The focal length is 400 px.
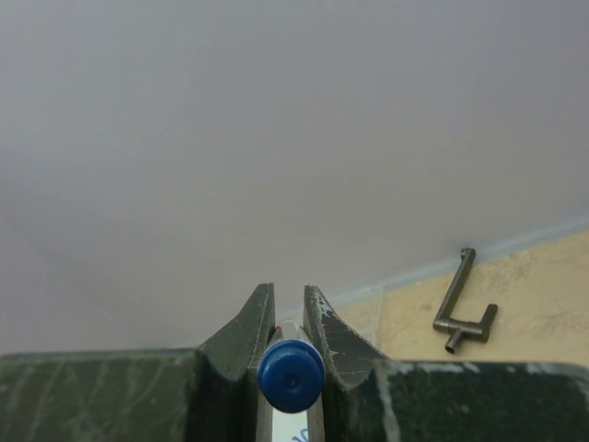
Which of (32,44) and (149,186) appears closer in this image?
(32,44)

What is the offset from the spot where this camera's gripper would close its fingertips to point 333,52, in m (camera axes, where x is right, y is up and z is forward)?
(0.061, 0.287, 0.470)

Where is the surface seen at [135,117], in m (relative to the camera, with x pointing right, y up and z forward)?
(-0.284, 0.185, 0.716)

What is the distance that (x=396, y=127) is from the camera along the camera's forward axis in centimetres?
67.2

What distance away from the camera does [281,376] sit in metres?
0.080

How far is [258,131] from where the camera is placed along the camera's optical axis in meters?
0.704

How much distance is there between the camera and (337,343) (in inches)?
3.47

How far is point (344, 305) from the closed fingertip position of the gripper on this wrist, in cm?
75.1

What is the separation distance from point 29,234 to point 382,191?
0.788m

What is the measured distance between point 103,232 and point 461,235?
2.472 feet

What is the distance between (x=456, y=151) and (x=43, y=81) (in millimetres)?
727

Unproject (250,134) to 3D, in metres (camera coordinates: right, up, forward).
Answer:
(-0.077, 0.152, 0.710)

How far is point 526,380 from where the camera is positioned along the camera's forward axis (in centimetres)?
3.3

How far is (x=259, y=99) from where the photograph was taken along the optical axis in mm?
672

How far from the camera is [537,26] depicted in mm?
565

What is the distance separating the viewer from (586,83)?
600 mm

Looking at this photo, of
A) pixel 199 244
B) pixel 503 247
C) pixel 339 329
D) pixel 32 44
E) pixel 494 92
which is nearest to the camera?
pixel 339 329

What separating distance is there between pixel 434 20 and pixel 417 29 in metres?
0.026

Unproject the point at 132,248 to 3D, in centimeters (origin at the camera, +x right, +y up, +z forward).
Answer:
(-36.2, -6.1, 89.4)

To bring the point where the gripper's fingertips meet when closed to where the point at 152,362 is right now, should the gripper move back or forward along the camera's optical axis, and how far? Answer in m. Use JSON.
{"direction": "back", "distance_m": 0.113}

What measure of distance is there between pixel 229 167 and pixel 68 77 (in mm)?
313

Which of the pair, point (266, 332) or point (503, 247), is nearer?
point (266, 332)

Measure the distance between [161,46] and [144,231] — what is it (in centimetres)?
39.0

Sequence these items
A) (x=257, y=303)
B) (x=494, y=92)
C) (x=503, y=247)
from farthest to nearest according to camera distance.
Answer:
(x=503, y=247) → (x=494, y=92) → (x=257, y=303)

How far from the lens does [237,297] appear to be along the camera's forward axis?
92.2 centimetres

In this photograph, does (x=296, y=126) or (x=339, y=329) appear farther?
(x=296, y=126)

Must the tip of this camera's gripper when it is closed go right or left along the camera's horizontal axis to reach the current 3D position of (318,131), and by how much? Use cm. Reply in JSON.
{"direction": "right", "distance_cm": 4.3}
